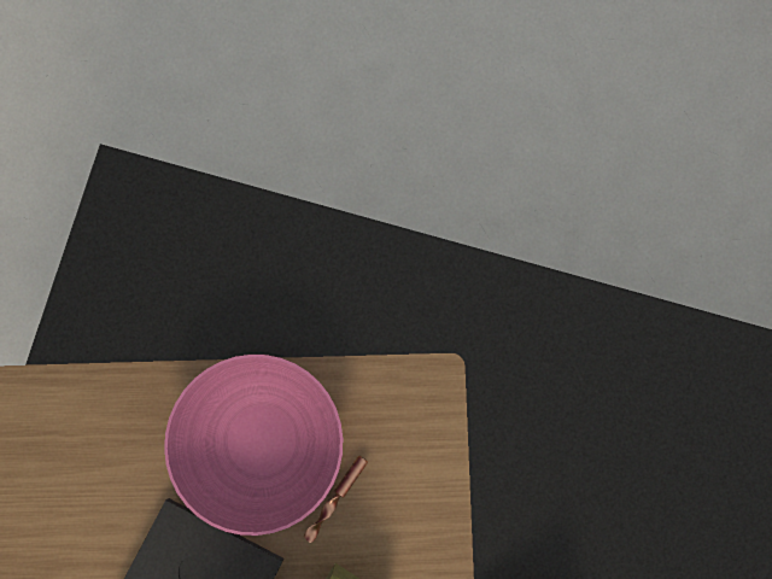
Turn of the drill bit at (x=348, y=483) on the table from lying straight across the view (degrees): 55
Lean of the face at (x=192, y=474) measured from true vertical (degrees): 32
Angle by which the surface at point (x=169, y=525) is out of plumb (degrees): 90
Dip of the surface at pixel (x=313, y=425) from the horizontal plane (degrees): 41
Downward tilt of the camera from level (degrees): 82
